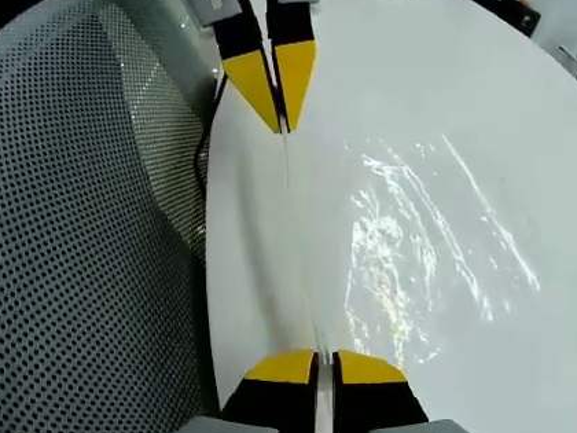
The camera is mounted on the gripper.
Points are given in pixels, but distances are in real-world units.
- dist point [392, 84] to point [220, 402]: 33.7 cm
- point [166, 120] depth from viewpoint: 21.1 cm
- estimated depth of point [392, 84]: 29.4 cm
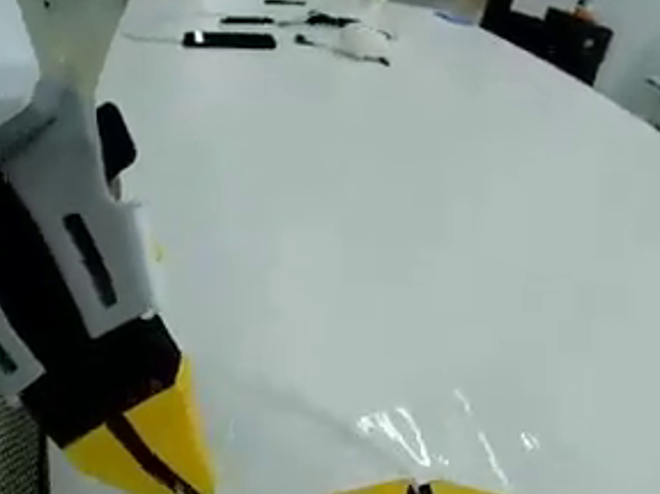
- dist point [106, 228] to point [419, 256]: 30.4 cm
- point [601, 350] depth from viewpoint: 33.3 cm
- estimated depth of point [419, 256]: 39.3 cm
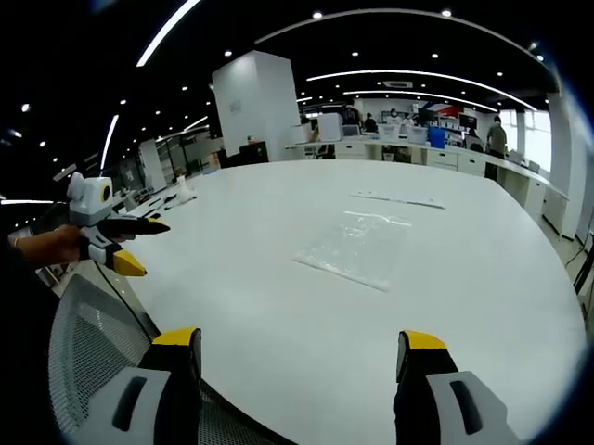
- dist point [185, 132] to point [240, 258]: 653.9 cm
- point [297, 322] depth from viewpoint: 23.8 cm
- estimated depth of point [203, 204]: 75.5 cm
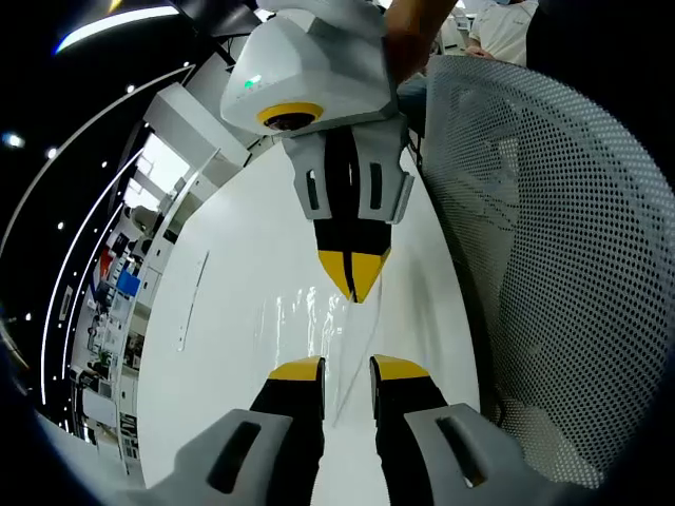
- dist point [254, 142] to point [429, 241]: 531.9 cm
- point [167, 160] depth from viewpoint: 374.4 cm
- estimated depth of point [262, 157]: 77.3 cm
